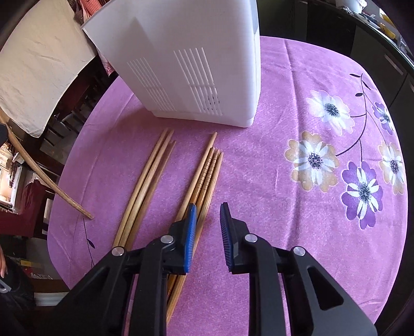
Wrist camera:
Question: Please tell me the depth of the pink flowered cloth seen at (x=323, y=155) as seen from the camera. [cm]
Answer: about 12.9 cm

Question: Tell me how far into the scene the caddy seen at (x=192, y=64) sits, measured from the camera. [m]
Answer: about 0.098 m

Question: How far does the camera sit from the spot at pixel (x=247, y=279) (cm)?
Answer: about 10.8 cm

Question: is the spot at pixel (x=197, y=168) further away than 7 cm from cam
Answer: yep

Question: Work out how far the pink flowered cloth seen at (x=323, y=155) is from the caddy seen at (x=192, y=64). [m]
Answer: about 0.147 m

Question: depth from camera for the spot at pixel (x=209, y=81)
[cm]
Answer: about 11.2 cm

